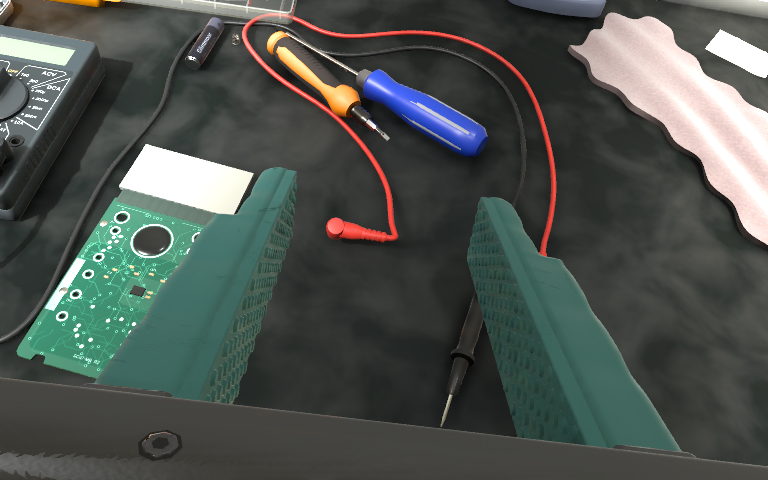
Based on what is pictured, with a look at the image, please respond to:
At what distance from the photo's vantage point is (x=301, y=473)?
6.9 centimetres

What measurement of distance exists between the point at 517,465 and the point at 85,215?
307mm

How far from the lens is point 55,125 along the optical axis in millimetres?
336

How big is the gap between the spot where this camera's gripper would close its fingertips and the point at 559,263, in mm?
67

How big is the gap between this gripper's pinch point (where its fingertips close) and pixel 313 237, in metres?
0.13

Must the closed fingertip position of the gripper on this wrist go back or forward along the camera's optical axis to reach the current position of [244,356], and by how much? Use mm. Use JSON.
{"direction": "back", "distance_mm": 73}

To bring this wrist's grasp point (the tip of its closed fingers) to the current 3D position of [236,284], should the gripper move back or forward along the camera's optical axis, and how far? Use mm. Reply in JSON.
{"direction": "back", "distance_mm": 81}

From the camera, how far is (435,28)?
1.484 feet

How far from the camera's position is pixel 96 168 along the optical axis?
34.5 centimetres

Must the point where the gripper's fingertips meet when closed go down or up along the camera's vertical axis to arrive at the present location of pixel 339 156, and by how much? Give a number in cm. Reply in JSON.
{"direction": "up", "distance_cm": 4.3}

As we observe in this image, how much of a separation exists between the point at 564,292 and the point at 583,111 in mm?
308

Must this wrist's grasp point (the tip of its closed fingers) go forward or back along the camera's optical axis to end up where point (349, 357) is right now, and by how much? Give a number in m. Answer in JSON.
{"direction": "forward", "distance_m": 0.092}

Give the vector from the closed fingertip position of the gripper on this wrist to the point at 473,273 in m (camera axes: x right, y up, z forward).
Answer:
(0.029, -0.019, -0.011)

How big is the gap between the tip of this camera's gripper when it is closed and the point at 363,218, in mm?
140

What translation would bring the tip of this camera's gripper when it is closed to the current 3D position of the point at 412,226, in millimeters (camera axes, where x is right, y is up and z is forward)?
(16, 0, 141)

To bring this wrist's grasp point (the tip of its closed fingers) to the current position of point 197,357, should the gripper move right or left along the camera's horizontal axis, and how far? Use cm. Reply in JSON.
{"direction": "left", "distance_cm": 3.2}

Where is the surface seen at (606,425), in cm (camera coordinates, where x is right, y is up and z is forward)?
(3.7, -3.1, 10.1)

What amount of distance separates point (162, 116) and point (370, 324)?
185mm

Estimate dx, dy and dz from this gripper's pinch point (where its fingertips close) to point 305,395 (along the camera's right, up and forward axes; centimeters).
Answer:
(-3.7, -8.1, 7.9)

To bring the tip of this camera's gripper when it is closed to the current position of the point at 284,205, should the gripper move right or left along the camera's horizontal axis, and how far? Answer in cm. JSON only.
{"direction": "left", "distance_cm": 2.9}
